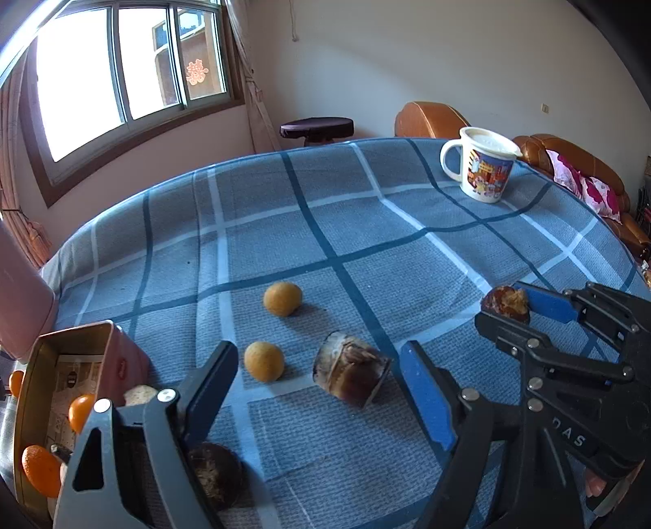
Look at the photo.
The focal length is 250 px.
larger camera distance the point at (368,232) or the point at (269,425): point at (368,232)
nearest pick (the point at (201,106), the point at (339,253)): point at (339,253)
the point at (286,365) depth value (m): 0.159
